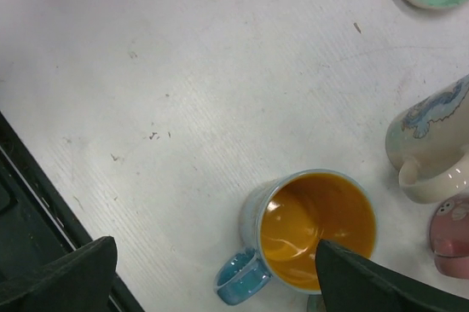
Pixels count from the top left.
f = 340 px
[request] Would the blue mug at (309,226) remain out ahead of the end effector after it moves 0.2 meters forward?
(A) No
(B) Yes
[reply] (A) No
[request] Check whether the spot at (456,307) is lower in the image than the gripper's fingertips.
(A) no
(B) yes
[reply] (B) yes
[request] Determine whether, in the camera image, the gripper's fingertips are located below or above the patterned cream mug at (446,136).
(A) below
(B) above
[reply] (A) below
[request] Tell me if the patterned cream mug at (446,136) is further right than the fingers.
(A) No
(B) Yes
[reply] (B) Yes
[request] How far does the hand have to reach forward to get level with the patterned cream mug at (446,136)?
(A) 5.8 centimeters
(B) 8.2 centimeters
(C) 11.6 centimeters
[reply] (C) 11.6 centimeters
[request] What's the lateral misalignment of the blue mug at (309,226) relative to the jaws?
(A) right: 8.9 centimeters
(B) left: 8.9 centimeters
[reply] (A) right: 8.9 centimeters
